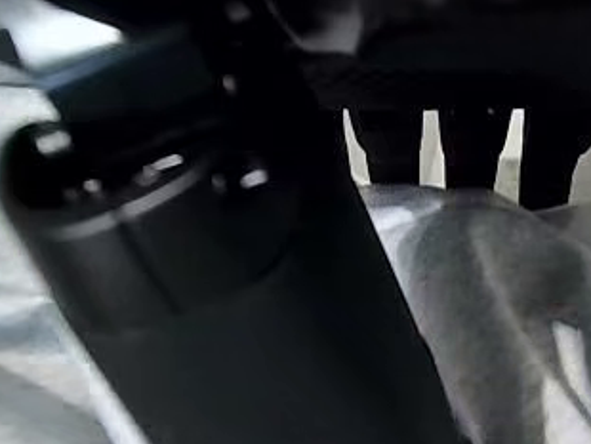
Find which of the surface at (529,61) and the surface at (473,235) lies farther from the camera. Looks like the surface at (473,235).
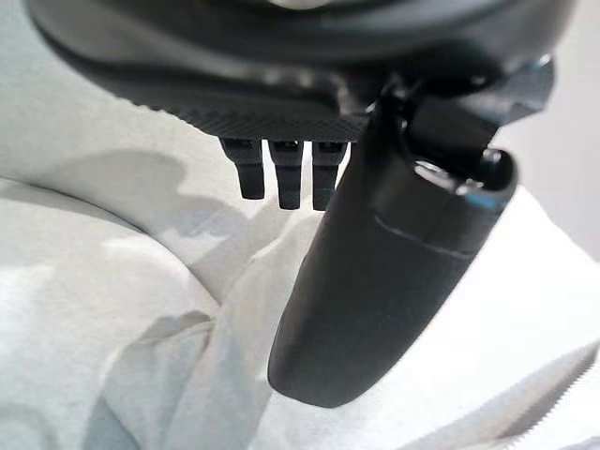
Find which of the surface at (93,71) and the surface at (281,194) lies farther from the camera. Looks like the surface at (281,194).
